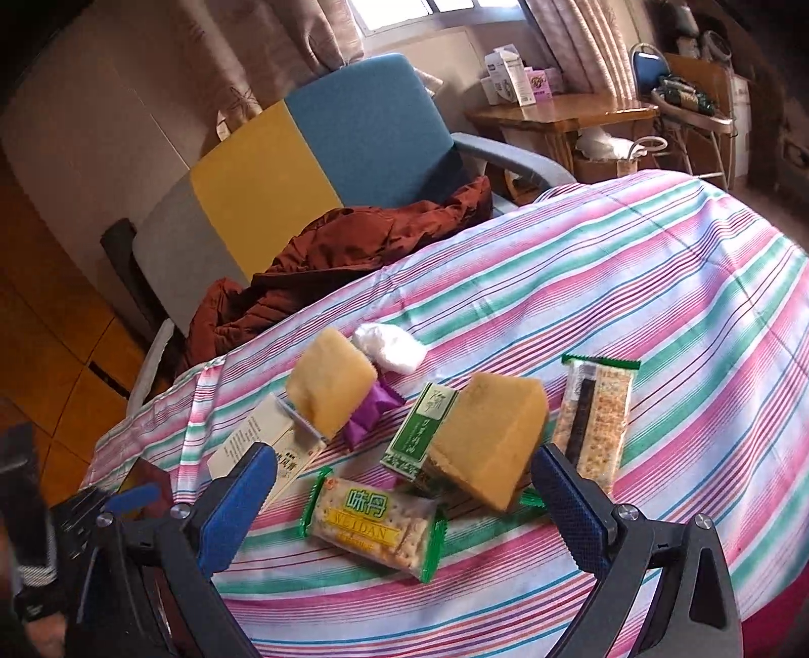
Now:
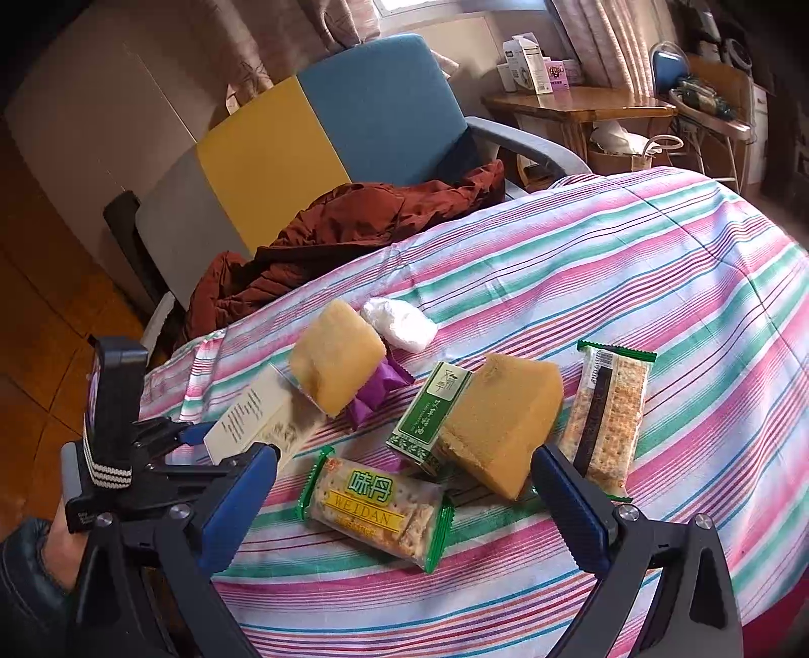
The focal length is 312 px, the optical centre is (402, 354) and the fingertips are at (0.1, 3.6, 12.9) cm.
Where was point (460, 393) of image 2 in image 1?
[448, 411]
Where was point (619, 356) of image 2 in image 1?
[603, 367]
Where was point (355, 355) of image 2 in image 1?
[347, 380]
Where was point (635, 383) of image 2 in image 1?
[619, 392]
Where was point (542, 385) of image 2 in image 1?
[526, 400]
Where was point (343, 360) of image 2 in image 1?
[336, 385]
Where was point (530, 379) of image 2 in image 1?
[514, 395]
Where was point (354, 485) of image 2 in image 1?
[352, 503]
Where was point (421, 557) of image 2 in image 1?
[417, 568]
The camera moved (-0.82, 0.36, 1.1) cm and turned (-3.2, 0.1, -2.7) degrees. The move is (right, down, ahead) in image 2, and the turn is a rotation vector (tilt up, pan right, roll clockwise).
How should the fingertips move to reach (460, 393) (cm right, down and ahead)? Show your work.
In image 1: (448, 411)
Lens distortion: small
Without the rotation = (448, 411) rotated by (3.2, -0.1, 2.7) degrees = (445, 395)
Shift in x = 445 - 460 = -15 px
Pixels from centre = 445 - 402 = 43 px
Depth = (focal length * move right - pixels from centre * move ahead) / shift = (312 * (-0.82) - 43 * 1.1) / (-15) = (-255.84 - 47.3) / (-15) = -303.14 / (-15) = 20.2 cm
Right of the camera = (x - centre x) * depth / focal length = (460 - 402) * 20.2 / 312 = 3.8 cm
Down from the camera = (y - centre y) * depth / focal length = (393 - 354) * 20.2 / 312 = 2.5 cm
Offset = (right, down, depth) - fingertips = (3.8, 2.5, 20.2) - (0.1, 3.6, 12.9) = (3.7, -1.1, 7.3) cm
Is that point where the fingertips would close? no
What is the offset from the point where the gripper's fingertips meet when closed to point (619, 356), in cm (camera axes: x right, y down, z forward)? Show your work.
In image 1: (603, 367)
Lens distortion: too large to triangulate
Depth by eye ≈ 17.5 cm
Right of the camera ≈ 14.8 cm
Down from the camera ≈ 0.1 cm
Offset = (right, down, depth) - fingertips = (14.8, 0.1, 17.5) - (0.1, 3.6, 12.9) = (14.7, -3.5, 4.6) cm
Is that point where the fingertips would close? no
